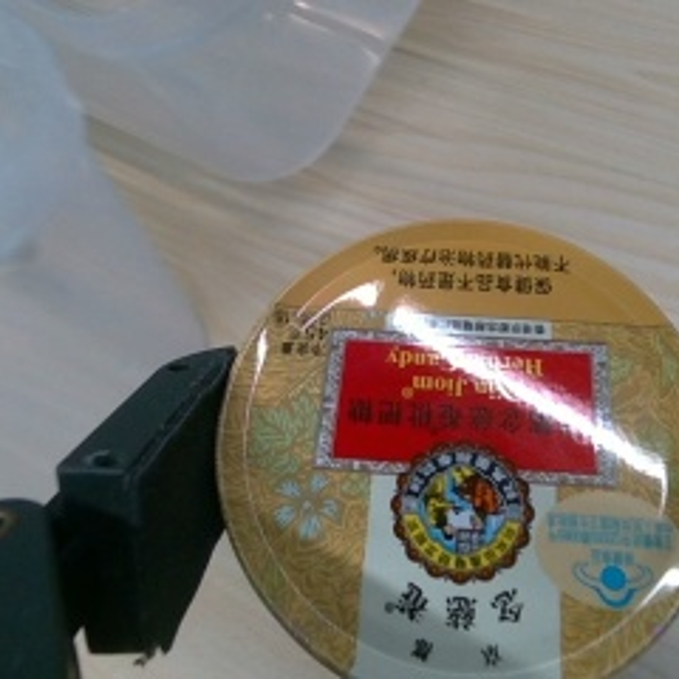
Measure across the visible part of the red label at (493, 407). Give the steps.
Actual size ≈ 3.4 cm
Edges: (338, 404), (595, 409)
Apparent size = √((595 - 338)² + (409 - 404)²) = 257 px
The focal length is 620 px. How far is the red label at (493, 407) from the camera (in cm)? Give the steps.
Depth = focal length · actual size / apparent size = 620 · 3.4 / 257 = 8.2 cm
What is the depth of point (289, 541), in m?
0.076
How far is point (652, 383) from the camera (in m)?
0.083
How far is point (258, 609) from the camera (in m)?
0.162
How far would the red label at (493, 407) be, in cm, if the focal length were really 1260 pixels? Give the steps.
Depth = focal length · actual size / apparent size = 1260 · 3.4 / 257 = 16.7 cm
